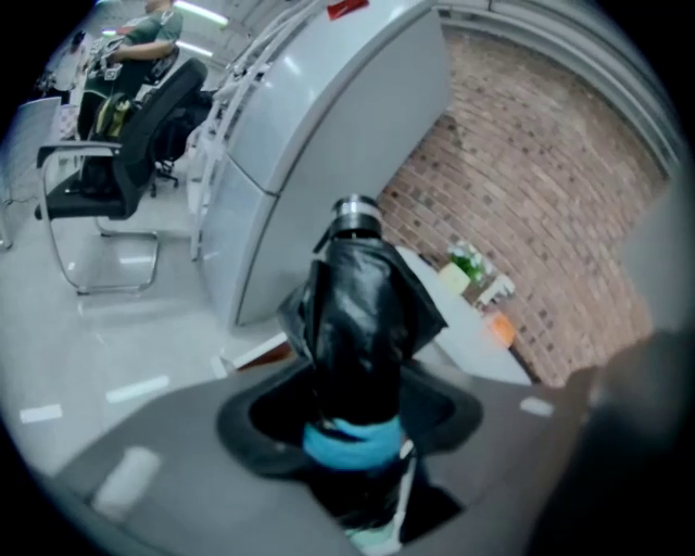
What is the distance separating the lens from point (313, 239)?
0.649 metres

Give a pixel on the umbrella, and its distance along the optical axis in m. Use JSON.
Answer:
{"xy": [364, 314], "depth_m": 0.095}

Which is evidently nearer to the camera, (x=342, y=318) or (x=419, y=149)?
(x=342, y=318)

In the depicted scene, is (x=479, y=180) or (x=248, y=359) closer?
(x=248, y=359)

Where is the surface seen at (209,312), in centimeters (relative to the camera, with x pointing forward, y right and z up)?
(65.6, -68.1, -16.9)

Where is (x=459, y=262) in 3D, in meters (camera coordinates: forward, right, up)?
(0.566, 0.437, 0.061)

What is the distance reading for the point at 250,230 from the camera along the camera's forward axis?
41.0 centimetres

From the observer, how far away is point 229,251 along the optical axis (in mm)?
497

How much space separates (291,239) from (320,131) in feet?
1.152

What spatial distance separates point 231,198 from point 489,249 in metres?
1.015

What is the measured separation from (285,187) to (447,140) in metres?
0.791

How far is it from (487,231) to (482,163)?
1.045 feet

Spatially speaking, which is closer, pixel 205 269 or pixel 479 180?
pixel 479 180

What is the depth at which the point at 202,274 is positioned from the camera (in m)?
0.753

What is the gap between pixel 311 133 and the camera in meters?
0.316

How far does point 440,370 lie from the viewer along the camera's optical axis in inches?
3.09

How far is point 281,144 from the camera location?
1.019ft

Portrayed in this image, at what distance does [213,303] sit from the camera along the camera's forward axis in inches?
27.10
